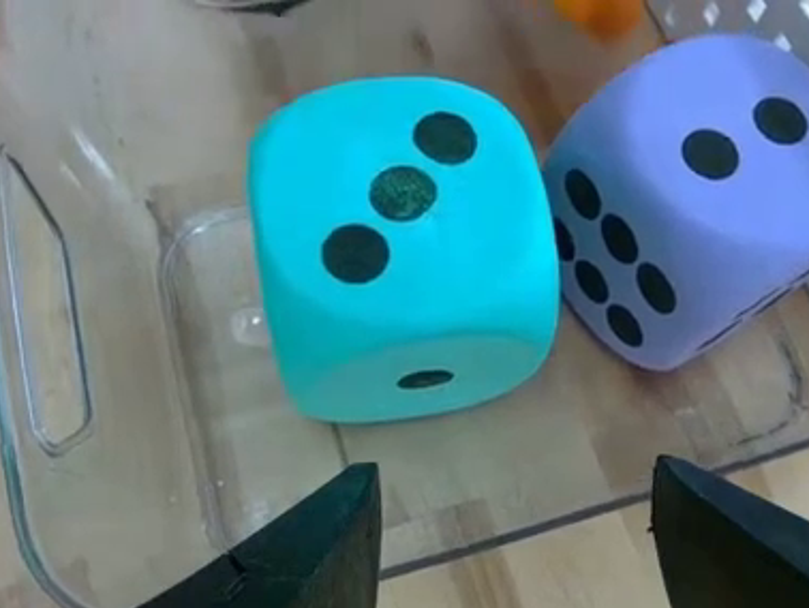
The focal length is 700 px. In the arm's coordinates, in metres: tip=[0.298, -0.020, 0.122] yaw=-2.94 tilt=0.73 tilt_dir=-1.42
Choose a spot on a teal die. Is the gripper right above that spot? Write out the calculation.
Teal die: pixel (405, 245)
Going straight down, the gripper lands at: (477, 581)
Error right in the picture ≈ -0.025 m
Error up in the picture ≈ 0.077 m
Picture right, in the arm's axes = (cos(yaw), sin(yaw)) = (cos(-2.94), sin(-2.94)) = (-0.980, -0.200)
Picture up, in the arm's axes = (-sin(yaw), cos(yaw)) = (0.200, -0.980)
Move = error right × picture right + error up × picture up = -0.025 × (-0.980, -0.200) + 0.077 × (0.200, -0.980) = (0.040, -0.070) m
Goal = tip + move = (0.298, -0.020) + (0.040, -0.070) = (0.338, -0.090) m
Distance to move = √(0.040² + (-0.070)²) = 0.081 m
Lined up (within 0.02 m)? 0.081 ≥ 0.02, so no
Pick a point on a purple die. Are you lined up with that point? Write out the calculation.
Purple die: pixel (705, 193)
Going straight down, the gripper lands at: (477, 581)
Error right in the picture ≈ 0.058 m
Error up in the picture ≈ 0.098 m
Picture right, in the arm's axes = (cos(yaw), sin(yaw)) = (cos(-2.94), sin(-2.94)) = (-0.980, -0.200)
Picture up, in the arm's axes = (-sin(yaw), cos(yaw)) = (0.200, -0.980)
Move = error right × picture right + error up × picture up = 0.058 × (-0.980, -0.200) + 0.098 × (0.200, -0.980) = (-0.037, -0.108) m
Goal = tip + move = (0.298, -0.020) + (-0.037, -0.108) = (0.261, -0.128) m
Distance to move = √((-0.037)² + (-0.108)²) = 0.114 m
Lined up (within 0.02 m)? 0.114 ≥ 0.02, so no
